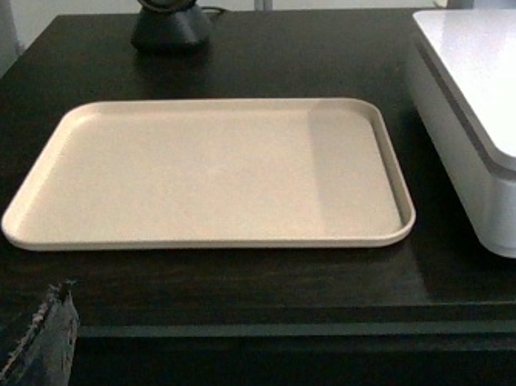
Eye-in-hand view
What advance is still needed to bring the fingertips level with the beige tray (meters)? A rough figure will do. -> 0.37
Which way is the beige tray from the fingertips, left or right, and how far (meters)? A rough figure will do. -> left: 0.11
